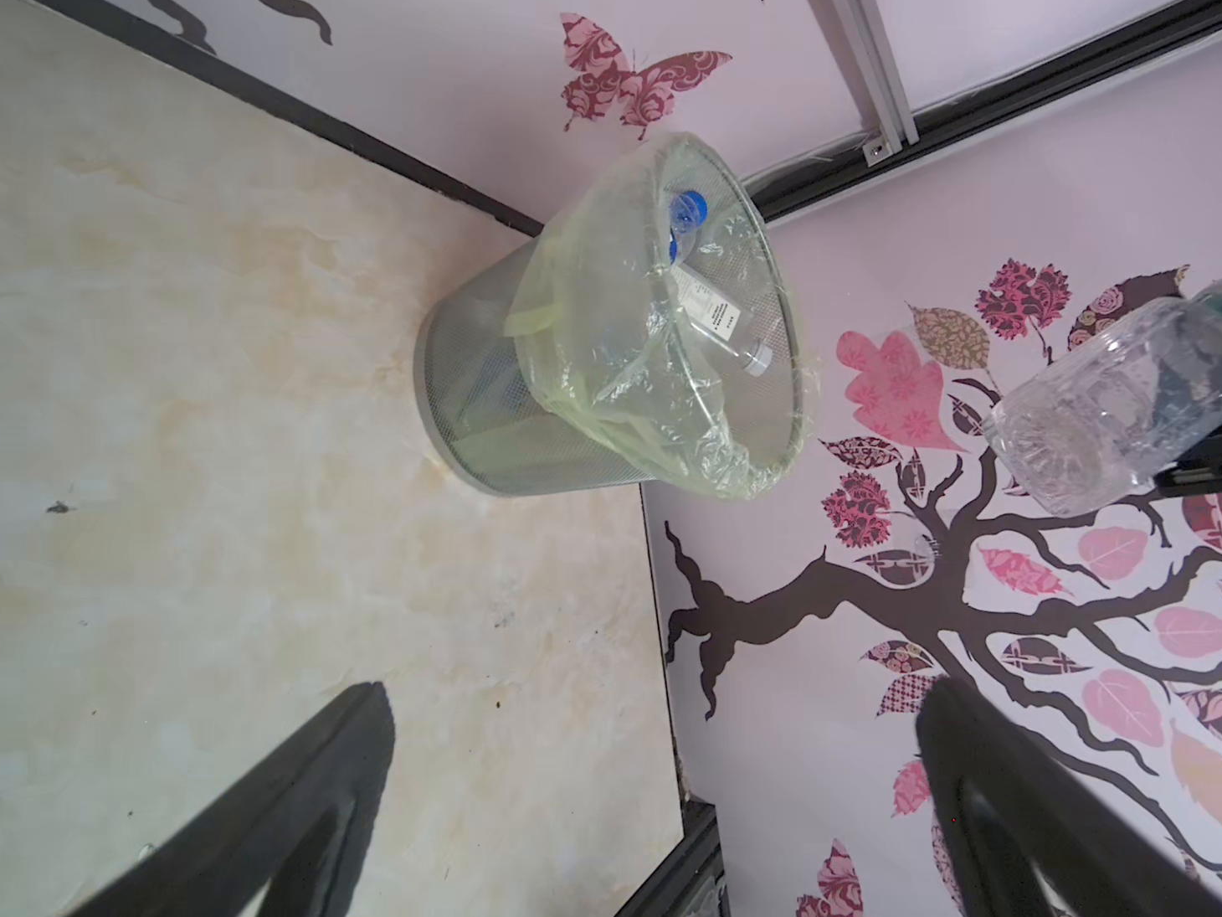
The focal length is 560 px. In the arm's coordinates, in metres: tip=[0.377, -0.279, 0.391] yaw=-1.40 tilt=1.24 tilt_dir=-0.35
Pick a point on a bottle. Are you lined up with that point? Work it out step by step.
Bottle: at (1120, 407)
Going straight down, the gripper lands at: (14, 727)
Gap right in the picture: about 0.221 m
Gap up in the picture: about 0.116 m
Picture right, in the arm's axes = (cos(yaw), sin(yaw)) = (cos(-1.40), sin(-1.40)) = (0.170, -0.985)
Picture up, in the arm's axes = (-sin(yaw), cos(yaw)) = (0.985, 0.170)
Move = gap right * picture right + gap up * picture up = 0.221 * (0.170, -0.985) + 0.116 * (0.985, 0.170) = (0.152, -0.198) m
New position = tip + move = (0.377, -0.279) + (0.152, -0.198) = (0.529, -0.477) m
Length of the move = sqrt(0.152^2 + (-0.198)^2) = 0.250 m
Lined up (within 0.02 m)? 0.250 >= 0.02, so no
